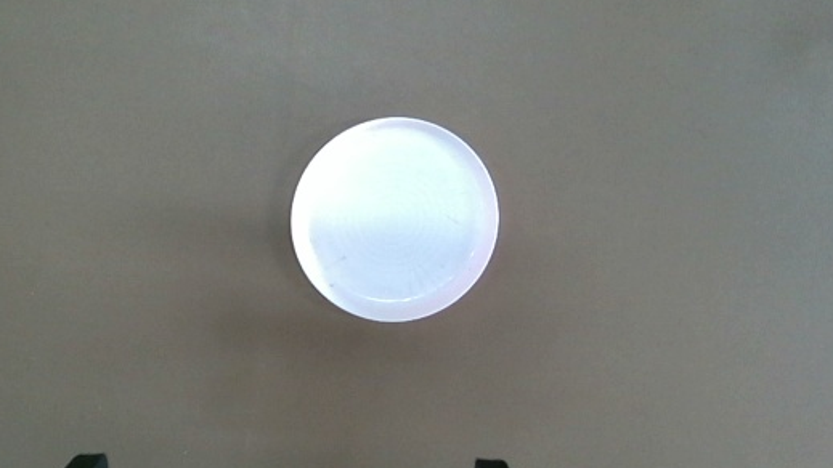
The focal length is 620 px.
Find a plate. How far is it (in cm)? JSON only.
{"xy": [395, 201], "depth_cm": 56.1}
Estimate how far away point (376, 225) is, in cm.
56.6
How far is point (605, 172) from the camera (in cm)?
56.3
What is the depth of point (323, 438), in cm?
61.6
